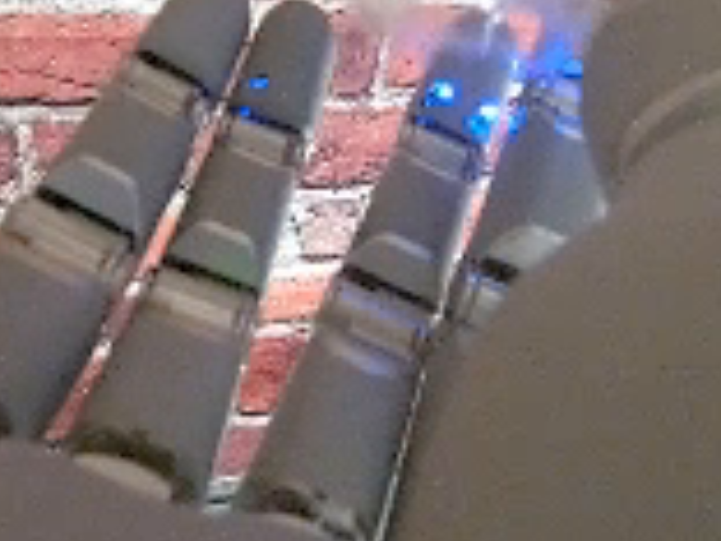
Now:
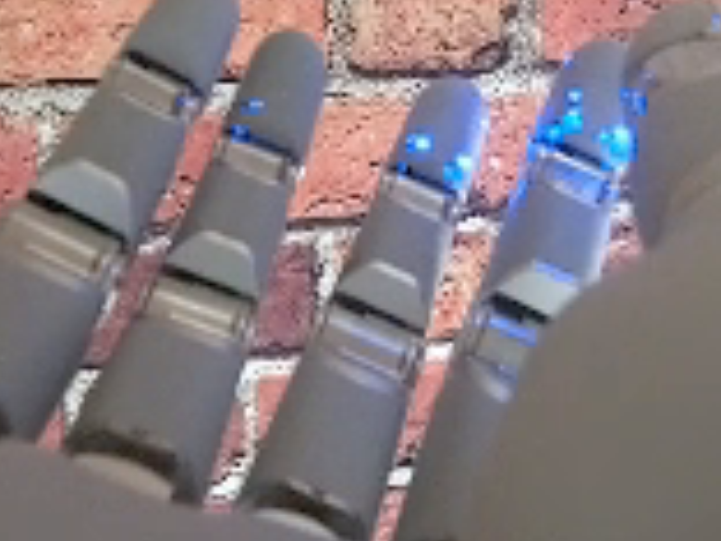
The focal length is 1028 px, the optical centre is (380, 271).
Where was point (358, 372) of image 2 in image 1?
moved
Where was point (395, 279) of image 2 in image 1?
moved
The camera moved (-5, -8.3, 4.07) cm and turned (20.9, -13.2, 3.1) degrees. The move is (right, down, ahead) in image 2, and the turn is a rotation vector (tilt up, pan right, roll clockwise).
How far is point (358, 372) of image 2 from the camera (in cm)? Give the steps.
Match in image 1: it moved, so can't triangulate
Depth ≈ 12.3 cm
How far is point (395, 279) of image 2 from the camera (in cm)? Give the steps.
Match in image 1: it moved, so can't triangulate
Depth ≈ 13.4 cm
